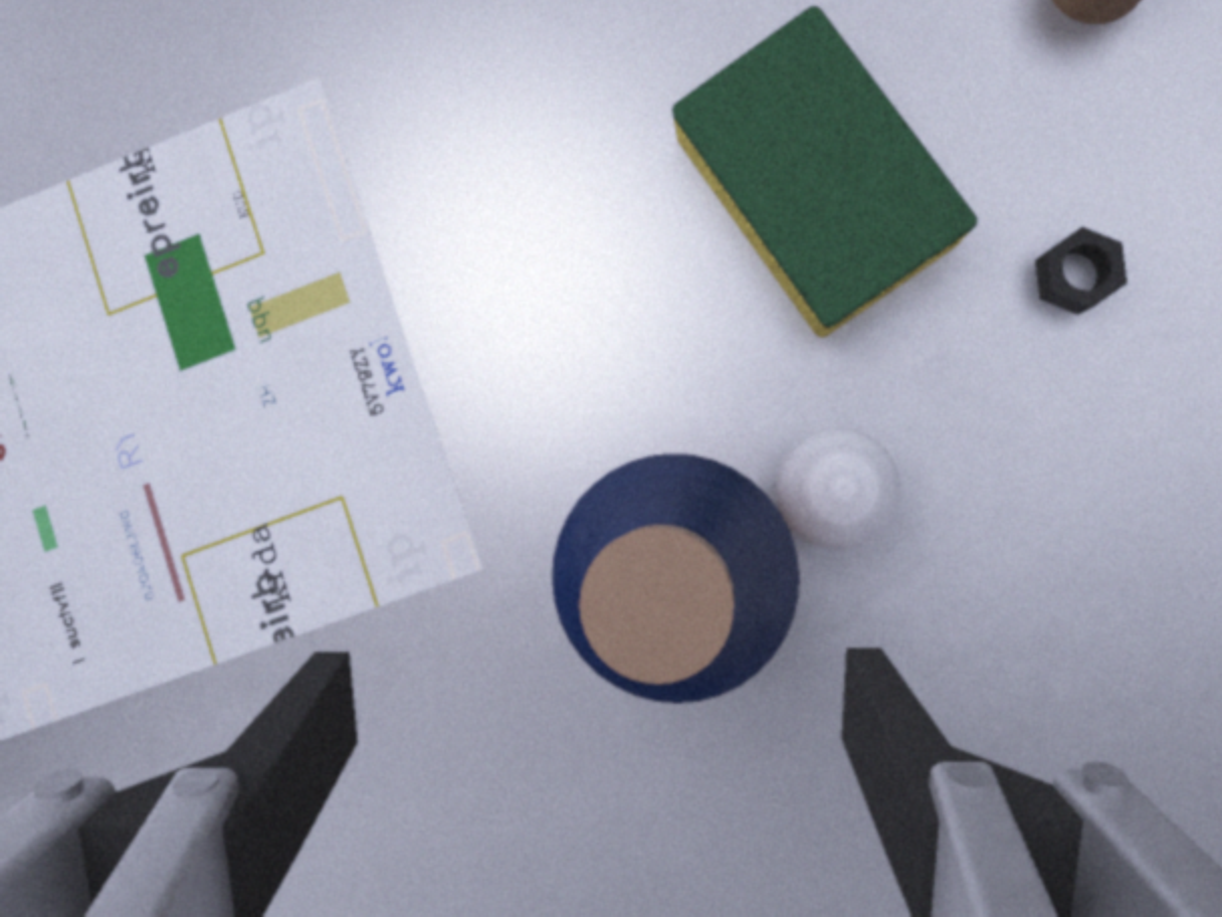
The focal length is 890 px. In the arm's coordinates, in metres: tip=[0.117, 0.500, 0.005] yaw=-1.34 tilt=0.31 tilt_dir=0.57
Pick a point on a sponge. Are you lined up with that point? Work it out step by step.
Sponge: at (821, 171)
Going straight down, the gripper lands at: (629, 648)
Offset right in the picture ≈ 0.051 m
Offset up in the picture ≈ 0.139 m
Picture right, in the arm's axes = (cos(yaw), sin(yaw)) = (cos(-1.34), sin(-1.34)) = (0.229, -0.973)
Picture up, in the arm's axes = (-sin(yaw), cos(yaw)) = (0.973, 0.229)
Move = offset right · picture right + offset up · picture up = 0.051 · (0.229, -0.973) + 0.139 · (0.973, 0.229) = (0.147, -0.018) m
Target = tip + move = (0.117, 0.500) + (0.147, -0.018) = (0.264, 0.482) m
Distance to move = √(0.147² + (-0.018)²) = 0.148 m
Lined up (within 0.02 m)? 0.148 ≥ 0.02, so no
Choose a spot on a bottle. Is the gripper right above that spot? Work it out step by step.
Bottle: at (676, 578)
Going straight down, the gripper lands at: (629, 648)
Offset right in the picture ≈ 0.009 m
Offset up in the picture ≈ 0.013 m
Picture right, in the arm's axes = (cos(yaw), sin(yaw)) = (cos(-1.34), sin(-1.34)) = (0.229, -0.973)
Picture up, in the arm's axes = (-sin(yaw), cos(yaw)) = (0.973, 0.229)
Move = offset right · picture right + offset up · picture up = 0.009 · (0.229, -0.973) + 0.013 · (0.973, 0.229) = (0.015, -0.006) m
Target = tip + move = (0.117, 0.500) + (0.015, -0.006) = (0.132, 0.494) m
Distance to move = √(0.015² + (-0.006)²) = 0.016 m
Lined up (within 0.02 m)? 0.016 < 0.02, so yes
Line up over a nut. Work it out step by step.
Nut: at (1104, 266)
Going straight down, the gripper lands at: (629, 648)
Offset right in the picture ≈ 0.153 m
Offset up in the picture ≈ 0.109 m
Picture right, in the arm's axes = (cos(yaw), sin(yaw)) = (cos(-1.34), sin(-1.34)) = (0.229, -0.973)
Picture up, in the arm's axes = (-sin(yaw), cos(yaw)) = (0.973, 0.229)
Move = offset right · picture right + offset up · picture up = 0.153 · (0.229, -0.973) + 0.109 · (0.973, 0.229) = (0.141, -0.124) m
Target = tip + move = (0.117, 0.500) + (0.141, -0.124) = (0.258, 0.376) m
Distance to move = √(0.141² + (-0.124)²) = 0.188 m
Already lined up (within 0.02 m)? 0.188 ≥ 0.02, so no
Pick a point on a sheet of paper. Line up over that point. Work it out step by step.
Sheet of paper: at (204, 415)
Going straight down, the gripper lands at: (629, 648)
Offset right in the picture ≈ -0.193 m
Offset up in the picture ≈ 0.059 m
Picture right, in the arm's axes = (cos(yaw), sin(yaw)) = (cos(-1.34), sin(-1.34)) = (0.229, -0.973)
Picture up, in the arm's axes = (-sin(yaw), cos(yaw)) = (0.973, 0.229)
Move = offset right · picture right + offset up · picture up = -0.193 · (0.229, -0.973) + 0.059 · (0.973, 0.229) = (0.013, 0.201) m
Target = tip + move = (0.117, 0.500) + (0.013, 0.201) = (0.130, 0.701) m
Distance to move = √(0.013² + 0.201²) = 0.201 m
Already lined up (within 0.02 m)? 0.201 ≥ 0.02, so no
